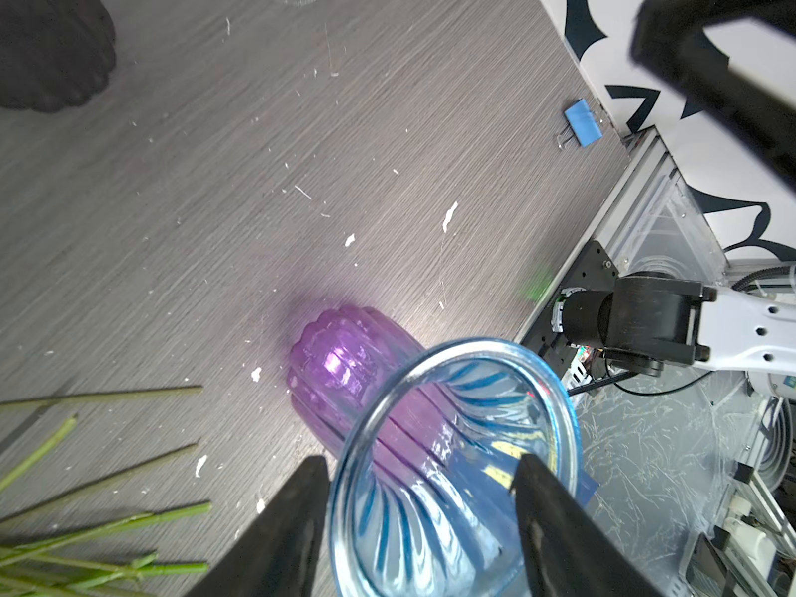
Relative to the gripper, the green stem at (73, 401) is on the left.
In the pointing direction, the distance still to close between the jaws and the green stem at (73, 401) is 11.3 cm.
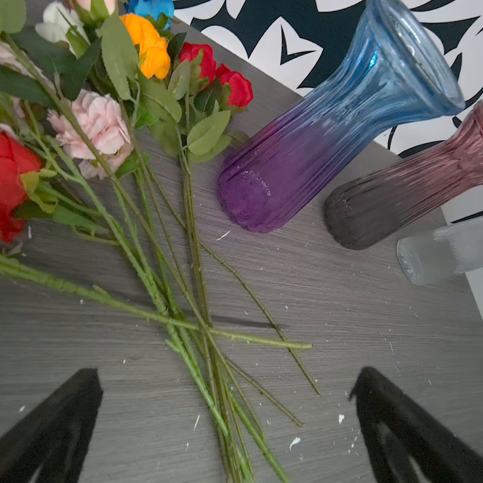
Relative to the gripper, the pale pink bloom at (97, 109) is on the left.
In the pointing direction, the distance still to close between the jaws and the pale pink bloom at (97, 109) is 18.3 cm.
